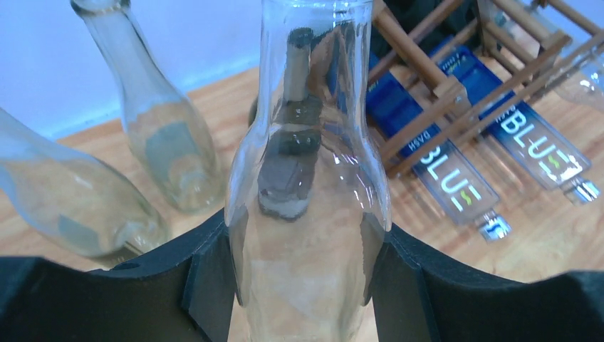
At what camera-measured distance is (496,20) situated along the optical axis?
0.431 meters

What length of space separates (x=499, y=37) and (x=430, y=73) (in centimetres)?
24.6

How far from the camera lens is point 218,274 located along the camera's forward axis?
0.098 meters

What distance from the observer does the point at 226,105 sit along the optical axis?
1.694 ft

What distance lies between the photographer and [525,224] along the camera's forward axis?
47.0cm

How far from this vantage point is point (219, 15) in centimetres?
47.4

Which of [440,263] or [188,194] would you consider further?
[188,194]

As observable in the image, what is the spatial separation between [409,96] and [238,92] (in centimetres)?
28.4

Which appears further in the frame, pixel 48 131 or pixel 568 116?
pixel 568 116

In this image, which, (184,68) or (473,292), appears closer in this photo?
(473,292)

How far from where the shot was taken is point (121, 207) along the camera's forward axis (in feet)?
0.928

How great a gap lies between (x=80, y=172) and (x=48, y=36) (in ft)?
0.815

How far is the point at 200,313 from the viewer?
82 millimetres

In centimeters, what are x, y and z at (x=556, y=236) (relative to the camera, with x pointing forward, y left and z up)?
(46.5, -38.1, -9.6)

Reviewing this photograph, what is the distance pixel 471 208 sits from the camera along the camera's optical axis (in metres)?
0.374

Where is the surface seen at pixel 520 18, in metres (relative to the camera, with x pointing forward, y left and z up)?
(0.333, -0.233, 0.171)

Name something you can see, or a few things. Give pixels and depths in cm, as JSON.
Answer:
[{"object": "wine rack", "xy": [417, 53], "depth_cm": 27.7}]
